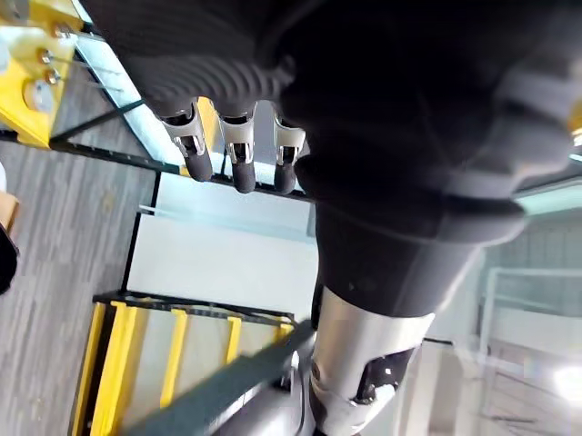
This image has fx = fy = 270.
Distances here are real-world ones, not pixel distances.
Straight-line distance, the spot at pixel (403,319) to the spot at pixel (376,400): 0.047 meters.
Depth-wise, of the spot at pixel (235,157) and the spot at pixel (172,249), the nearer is the spot at pixel (235,157).
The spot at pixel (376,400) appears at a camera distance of 0.114 meters.
